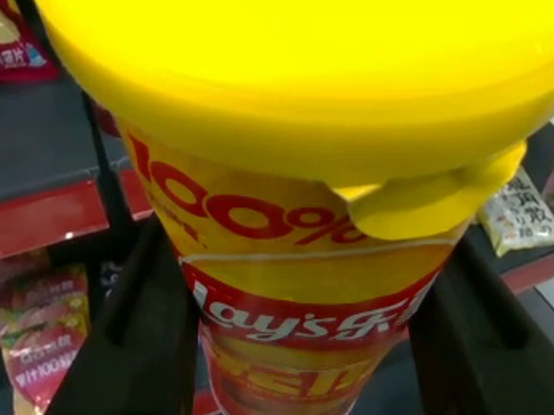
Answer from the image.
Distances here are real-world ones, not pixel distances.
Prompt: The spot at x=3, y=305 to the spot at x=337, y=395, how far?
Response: 31.8 inches

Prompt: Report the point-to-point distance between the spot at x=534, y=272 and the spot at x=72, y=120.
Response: 29.7 inches

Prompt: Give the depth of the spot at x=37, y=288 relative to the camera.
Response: 31.4 inches

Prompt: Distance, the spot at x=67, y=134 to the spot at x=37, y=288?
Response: 18.4 inches

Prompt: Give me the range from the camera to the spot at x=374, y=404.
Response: 44.2 inches

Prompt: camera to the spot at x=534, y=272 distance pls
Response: 34.0 inches

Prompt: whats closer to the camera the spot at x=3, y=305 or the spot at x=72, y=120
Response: the spot at x=72, y=120

